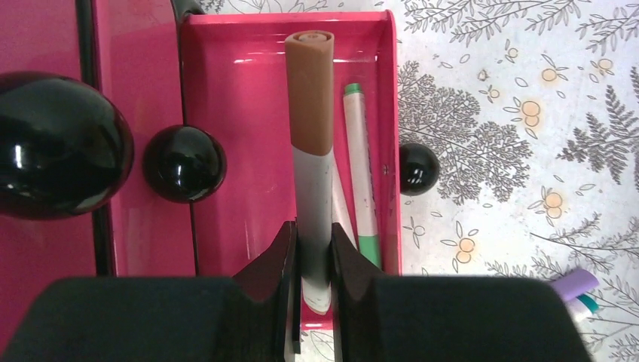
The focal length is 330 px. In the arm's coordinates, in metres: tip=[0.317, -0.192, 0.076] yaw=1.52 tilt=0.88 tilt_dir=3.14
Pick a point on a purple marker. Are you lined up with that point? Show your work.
Purple marker: pixel (579, 282)
Going straight down, the gripper lands at: (316, 225)
Error right in the picture ≈ 0.156 m
Error up in the picture ≈ -0.040 m
Picture right, in the arm's axes = (cos(yaw), sin(yaw)) = (cos(1.52), sin(1.52)) = (0.051, 0.999)
Picture up, in the arm's axes = (-sin(yaw), cos(yaw)) = (-0.999, 0.051)
Move = error right × picture right + error up × picture up = 0.156 × (0.051, 0.999) + (-0.040) × (-0.999, 0.051) = (0.048, 0.154) m
Target = tip + move = (0.317, -0.192) + (0.048, 0.154) = (0.365, -0.038) m
Distance to move = √(0.048² + 0.154²) = 0.161 m
Lined up (within 0.02 m)? 0.161 ≥ 0.02, so no
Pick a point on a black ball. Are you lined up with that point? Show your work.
Black ball: pixel (65, 133)
Going straight down, the gripper lands at: (316, 225)
Error right in the picture ≈ -0.042 m
Error up in the picture ≈ 0.027 m
Picture right, in the arm's axes = (cos(yaw), sin(yaw)) = (cos(1.52), sin(1.52)) = (0.051, 0.999)
Picture up, in the arm's axes = (-sin(yaw), cos(yaw)) = (-0.999, 0.051)
Move = error right × picture right + error up × picture up = -0.042 × (0.051, 0.999) + 0.027 × (-0.999, 0.051) = (-0.029, -0.041) m
Target = tip + move = (0.317, -0.192) + (-0.029, -0.041) = (0.288, -0.233) m
Distance to move = √((-0.029)² + (-0.041)²) = 0.050 m
Lined up (within 0.02 m)? 0.050 ≥ 0.02, so no
